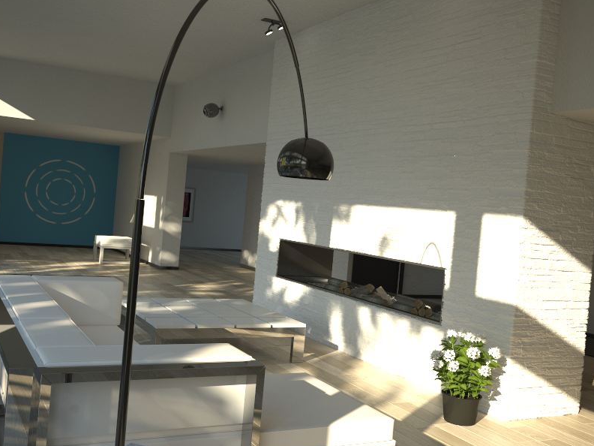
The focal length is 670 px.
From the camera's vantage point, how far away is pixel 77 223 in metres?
13.7

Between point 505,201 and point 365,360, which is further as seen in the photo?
point 365,360

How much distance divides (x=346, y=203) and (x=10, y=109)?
625 centimetres

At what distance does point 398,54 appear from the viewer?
5.39 m

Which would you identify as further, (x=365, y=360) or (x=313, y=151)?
(x=365, y=360)

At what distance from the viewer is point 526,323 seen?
4253mm

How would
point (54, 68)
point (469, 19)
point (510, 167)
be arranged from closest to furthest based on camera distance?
1. point (510, 167)
2. point (469, 19)
3. point (54, 68)

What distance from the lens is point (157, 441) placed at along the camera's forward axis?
2327mm

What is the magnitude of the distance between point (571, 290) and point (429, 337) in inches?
40.4

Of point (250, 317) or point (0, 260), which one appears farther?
point (0, 260)

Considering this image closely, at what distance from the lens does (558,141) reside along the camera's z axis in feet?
14.1

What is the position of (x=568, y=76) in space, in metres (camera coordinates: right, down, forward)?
(1.67, -0.90, 4.14)

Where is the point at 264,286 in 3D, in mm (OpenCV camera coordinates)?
(-356, 689, 7232)

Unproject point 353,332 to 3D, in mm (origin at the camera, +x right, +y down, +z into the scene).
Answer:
(482, 931, 5701)

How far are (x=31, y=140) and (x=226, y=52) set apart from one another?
6679 millimetres

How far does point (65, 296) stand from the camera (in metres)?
4.05

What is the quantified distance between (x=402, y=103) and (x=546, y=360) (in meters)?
2.21

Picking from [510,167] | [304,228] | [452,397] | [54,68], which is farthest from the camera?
[54,68]

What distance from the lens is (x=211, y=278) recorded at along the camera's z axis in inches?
407

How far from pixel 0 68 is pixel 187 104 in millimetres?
2781

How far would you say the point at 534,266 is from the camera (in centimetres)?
426

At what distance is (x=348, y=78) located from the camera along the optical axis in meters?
6.03

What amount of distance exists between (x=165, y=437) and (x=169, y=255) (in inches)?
350
